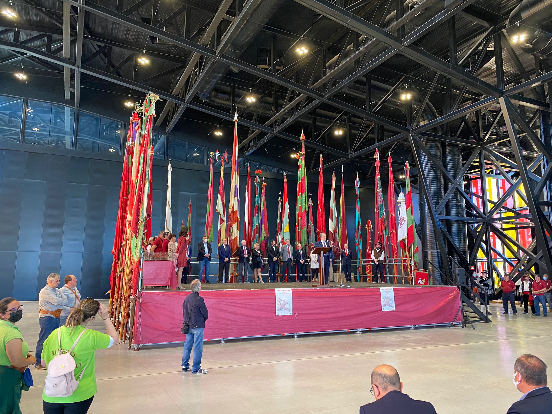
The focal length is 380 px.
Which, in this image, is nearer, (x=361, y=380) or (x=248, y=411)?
(x=248, y=411)

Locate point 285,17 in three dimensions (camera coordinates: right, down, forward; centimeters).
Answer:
(30, -575, 1157)

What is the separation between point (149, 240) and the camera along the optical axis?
31.5 feet

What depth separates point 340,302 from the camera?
361 inches

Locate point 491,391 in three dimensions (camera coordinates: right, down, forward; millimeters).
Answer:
(2576, 2199, 4543)

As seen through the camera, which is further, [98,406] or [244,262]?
[244,262]

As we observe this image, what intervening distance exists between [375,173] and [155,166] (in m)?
12.2

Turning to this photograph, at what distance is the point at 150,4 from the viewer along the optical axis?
38.5 feet

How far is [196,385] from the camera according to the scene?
477 centimetres

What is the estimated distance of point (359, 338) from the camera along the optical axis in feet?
28.1

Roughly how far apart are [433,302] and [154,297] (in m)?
7.37

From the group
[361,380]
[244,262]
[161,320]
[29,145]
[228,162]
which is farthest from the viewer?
[228,162]

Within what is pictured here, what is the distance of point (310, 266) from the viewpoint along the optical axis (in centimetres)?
1477

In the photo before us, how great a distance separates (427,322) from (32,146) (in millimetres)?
16324

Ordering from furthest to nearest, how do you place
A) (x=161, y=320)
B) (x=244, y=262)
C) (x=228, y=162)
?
(x=228, y=162) → (x=244, y=262) → (x=161, y=320)

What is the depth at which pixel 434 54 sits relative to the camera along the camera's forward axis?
12992 millimetres

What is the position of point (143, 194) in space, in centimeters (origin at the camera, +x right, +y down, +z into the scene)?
(-275, -26, 793)

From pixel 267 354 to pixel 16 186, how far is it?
1415 centimetres

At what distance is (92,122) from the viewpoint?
17.2 meters

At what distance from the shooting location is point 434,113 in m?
14.6

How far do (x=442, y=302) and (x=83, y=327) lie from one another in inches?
396

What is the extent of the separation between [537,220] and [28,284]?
18790mm

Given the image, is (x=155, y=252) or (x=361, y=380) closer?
(x=361, y=380)
